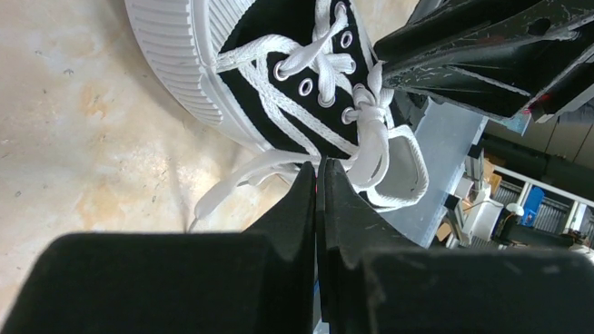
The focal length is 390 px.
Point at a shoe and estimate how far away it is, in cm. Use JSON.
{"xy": [251, 35], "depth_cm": 15.8}
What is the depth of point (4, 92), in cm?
12.8
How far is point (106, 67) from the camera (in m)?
0.15
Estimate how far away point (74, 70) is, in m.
0.14
